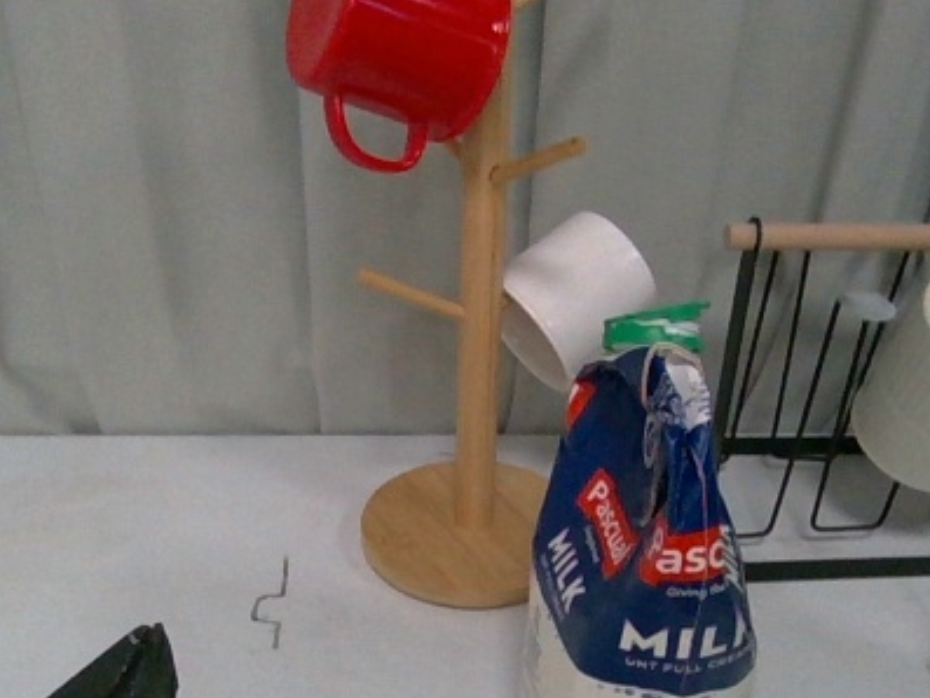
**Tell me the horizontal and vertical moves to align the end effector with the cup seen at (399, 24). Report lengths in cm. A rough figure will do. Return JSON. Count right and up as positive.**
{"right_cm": -3, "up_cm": 3}

